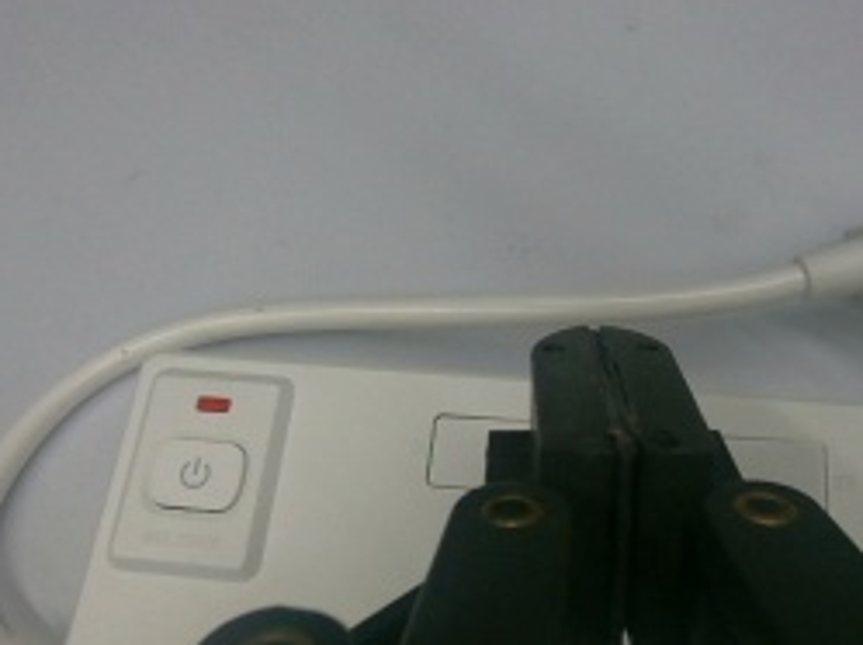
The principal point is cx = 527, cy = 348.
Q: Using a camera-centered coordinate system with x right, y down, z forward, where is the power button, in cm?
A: [-6.3, 2.4, 14.3]
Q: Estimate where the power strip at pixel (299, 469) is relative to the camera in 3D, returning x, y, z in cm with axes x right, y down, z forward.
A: [-4.4, 2.3, 14.4]
